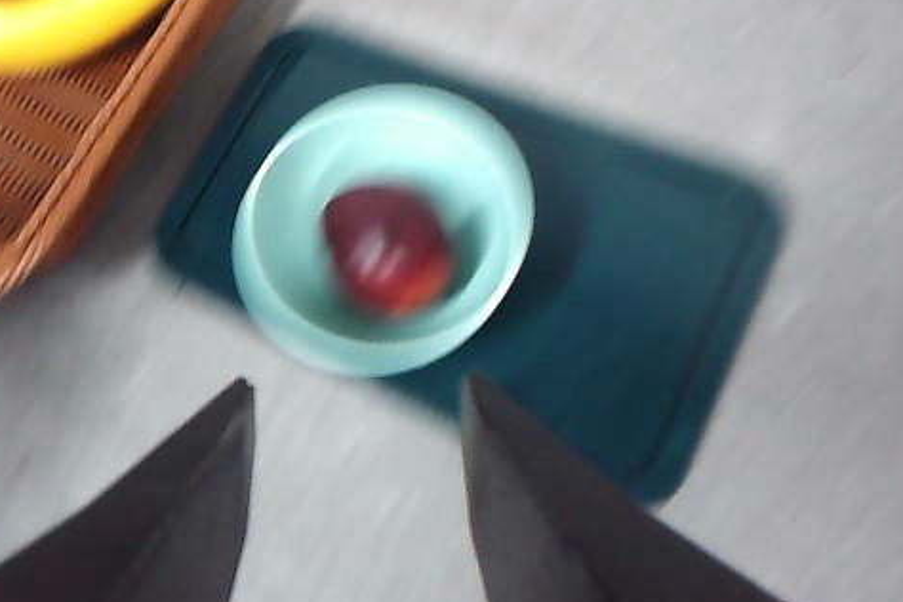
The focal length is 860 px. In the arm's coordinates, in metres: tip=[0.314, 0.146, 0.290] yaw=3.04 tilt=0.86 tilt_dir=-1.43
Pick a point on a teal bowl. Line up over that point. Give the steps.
Teal bowl: at (418, 136)
Where the gripper would land: (518, 549)
Offset right in the image ≈ -0.027 m
Offset up in the image ≈ 0.169 m
Image right, in the arm's axes = (cos(yaw), sin(yaw)) = (cos(3.04), sin(3.04)) = (-0.995, 0.101)
Image up, in the arm's axes = (-sin(yaw), cos(yaw)) = (-0.101, -0.995)
Move = offset right · image right + offset up · image up = -0.027 · (-0.995, 0.101) + 0.169 · (-0.101, -0.995) = (0.010, -0.171) m
Goal = tip + move = (0.314, 0.146) + (0.010, -0.171) = (0.324, -0.025) m
Distance to move = √(0.010² + (-0.171)²) = 0.171 m
Lined up already (within 0.02 m)? 0.171 ≥ 0.02, so no
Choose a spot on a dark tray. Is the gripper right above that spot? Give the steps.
Dark tray: at (612, 336)
Where the gripper would land: (518, 549)
Offset right in the image ≈ 0.047 m
Offset up in the image ≈ 0.084 m
Image right, in the arm's axes = (cos(yaw), sin(yaw)) = (cos(3.04), sin(3.04)) = (-0.995, 0.101)
Image up, in the arm's axes = (-sin(yaw), cos(yaw)) = (-0.101, -0.995)
Move = offset right · image right + offset up · image up = 0.047 · (-0.995, 0.101) + 0.084 · (-0.101, -0.995) = (-0.055, -0.079) m
Goal = tip + move = (0.314, 0.146) + (-0.055, -0.079) = (0.259, 0.067) m
Distance to move = √((-0.055)² + (-0.079)²) = 0.096 m
Lined up (within 0.02 m)? 0.096 ≥ 0.02, so no
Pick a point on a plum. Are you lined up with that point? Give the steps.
Plum: at (391, 254)
Where the gripper would land: (518, 549)
Offset right in the image ≈ -0.037 m
Offset up in the image ≈ 0.105 m
Image right, in the arm's axes = (cos(yaw), sin(yaw)) = (cos(3.04), sin(3.04)) = (-0.995, 0.101)
Image up, in the arm's axes = (-sin(yaw), cos(yaw)) = (-0.101, -0.995)
Move = offset right · image right + offset up · image up = -0.037 · (-0.995, 0.101) + 0.105 · (-0.101, -0.995) = (0.026, -0.108) m
Goal = tip + move = (0.314, 0.146) + (0.026, -0.108) = (0.340, 0.038) m
Distance to move = √(0.026² + (-0.108)²) = 0.111 m
Lined up (within 0.02 m)? 0.111 ≥ 0.02, so no
